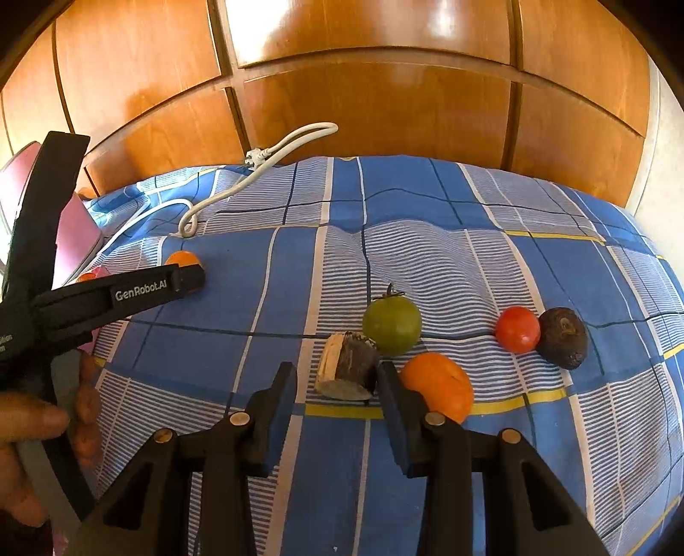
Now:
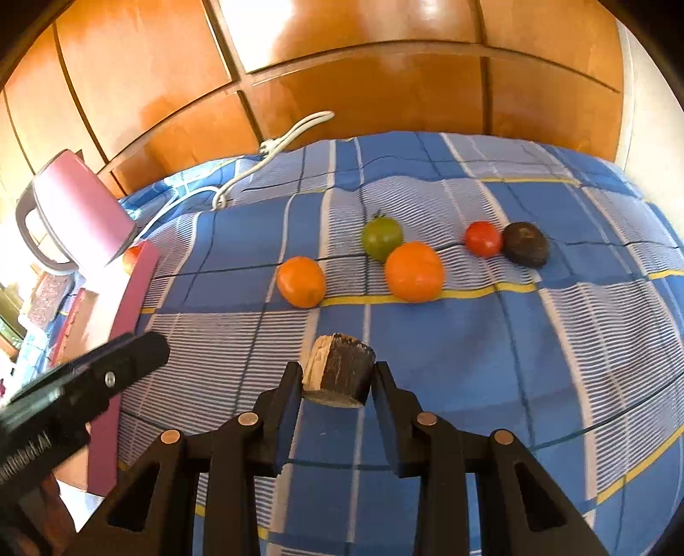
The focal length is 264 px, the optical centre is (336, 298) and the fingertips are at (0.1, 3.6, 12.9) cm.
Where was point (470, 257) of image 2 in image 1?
[500, 353]
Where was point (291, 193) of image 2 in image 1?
[275, 224]
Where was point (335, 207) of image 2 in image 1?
[331, 256]
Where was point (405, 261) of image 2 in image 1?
[428, 378]
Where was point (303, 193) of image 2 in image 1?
[290, 226]
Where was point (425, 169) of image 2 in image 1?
[442, 212]
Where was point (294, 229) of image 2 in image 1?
[276, 280]
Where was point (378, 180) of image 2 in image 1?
[385, 222]
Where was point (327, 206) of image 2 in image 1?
[321, 252]
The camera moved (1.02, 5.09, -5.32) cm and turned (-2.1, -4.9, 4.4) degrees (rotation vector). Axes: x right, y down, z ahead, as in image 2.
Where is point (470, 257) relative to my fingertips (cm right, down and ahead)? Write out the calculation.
In image 1: (500, 353)
Lens distortion: too large to triangulate
Depth by eye ≈ 18.1 cm
Right of the camera ≈ 10.2 cm
Down from the camera ≈ -3.1 cm
Offset = (right, down, depth) - fingertips = (10.2, -3.1, 18.1) - (0.1, 3.6, 12.9) = (10.1, -6.7, 5.2) cm
Between the fingers? no
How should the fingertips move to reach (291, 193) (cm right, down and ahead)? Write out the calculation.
In image 1: (275, 224)
Lens distortion: too large to triangulate
Depth by eye ≈ 29.9 cm
Right of the camera ≈ -5.5 cm
Down from the camera ≈ -12.8 cm
Offset = (right, down, depth) - fingertips = (-5.5, -12.8, 29.9) - (0.1, 3.6, 12.9) = (-5.6, -16.4, 17.0) cm
Between the fingers? no
